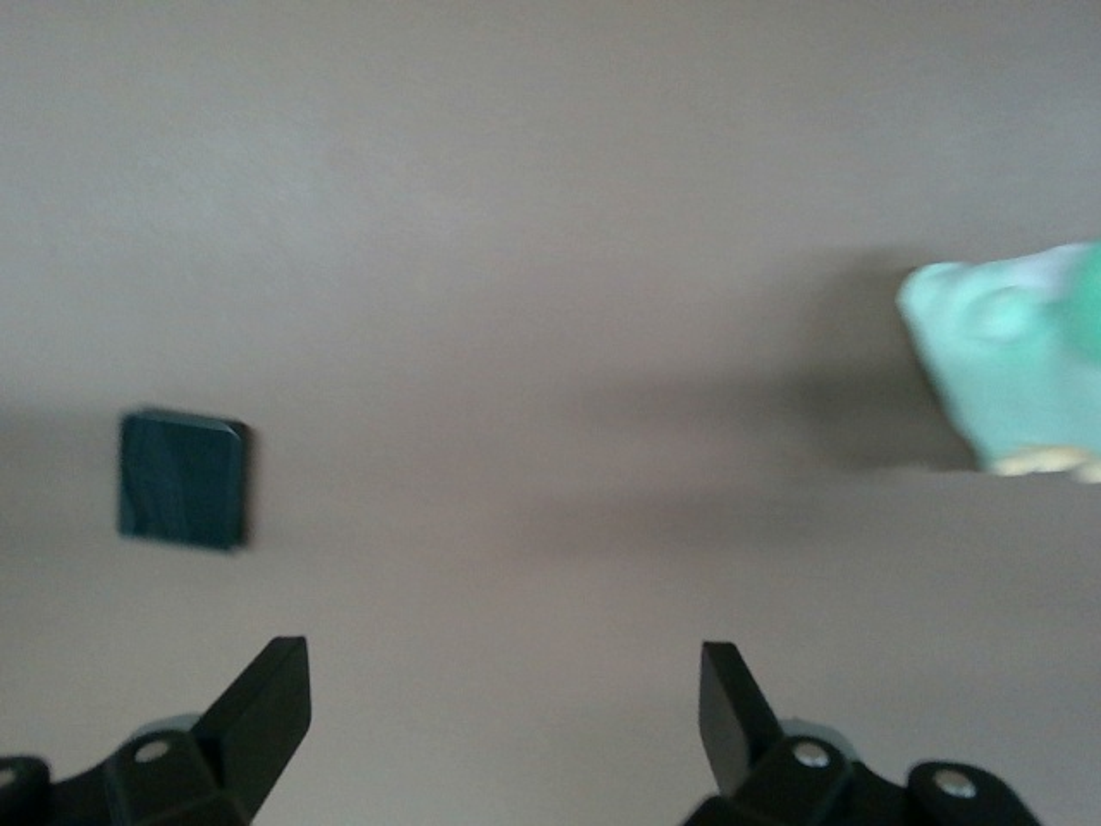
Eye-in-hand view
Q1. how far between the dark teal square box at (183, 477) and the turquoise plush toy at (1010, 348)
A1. 460 mm

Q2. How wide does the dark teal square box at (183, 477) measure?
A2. 75 mm

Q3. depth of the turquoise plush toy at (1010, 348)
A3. 321 mm

